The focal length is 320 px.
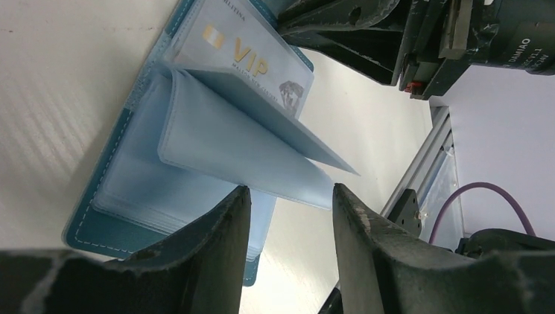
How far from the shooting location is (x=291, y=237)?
0.23 meters

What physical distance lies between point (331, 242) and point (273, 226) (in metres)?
0.08

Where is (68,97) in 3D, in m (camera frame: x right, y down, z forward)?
(-0.081, -0.023, 0.128)

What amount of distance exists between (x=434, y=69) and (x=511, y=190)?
515mm

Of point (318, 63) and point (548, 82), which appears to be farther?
point (548, 82)

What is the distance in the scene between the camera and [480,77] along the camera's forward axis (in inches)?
18.24

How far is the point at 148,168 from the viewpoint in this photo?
5.57 inches

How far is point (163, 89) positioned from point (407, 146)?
32.2cm

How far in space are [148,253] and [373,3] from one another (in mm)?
120

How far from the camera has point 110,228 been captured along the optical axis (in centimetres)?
13.5

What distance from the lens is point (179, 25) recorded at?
0.15 m

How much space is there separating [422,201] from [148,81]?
39.1 centimetres

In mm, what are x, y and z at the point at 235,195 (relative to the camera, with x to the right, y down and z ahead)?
(-16, 15, 127)

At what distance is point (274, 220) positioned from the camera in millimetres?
218

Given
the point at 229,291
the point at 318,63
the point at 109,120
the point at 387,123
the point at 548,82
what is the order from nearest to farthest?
1. the point at 229,291
2. the point at 109,120
3. the point at 318,63
4. the point at 387,123
5. the point at 548,82

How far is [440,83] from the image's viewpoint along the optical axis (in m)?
0.15

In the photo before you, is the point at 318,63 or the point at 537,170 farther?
the point at 537,170

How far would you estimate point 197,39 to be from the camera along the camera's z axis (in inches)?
6.14

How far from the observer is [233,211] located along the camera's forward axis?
0.357ft

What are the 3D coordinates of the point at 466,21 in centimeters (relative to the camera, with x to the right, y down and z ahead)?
(5.9, -4.2, 9.6)

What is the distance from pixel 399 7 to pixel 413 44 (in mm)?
17

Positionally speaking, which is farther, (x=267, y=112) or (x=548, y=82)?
(x=548, y=82)

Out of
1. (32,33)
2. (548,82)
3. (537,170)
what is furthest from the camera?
(537,170)
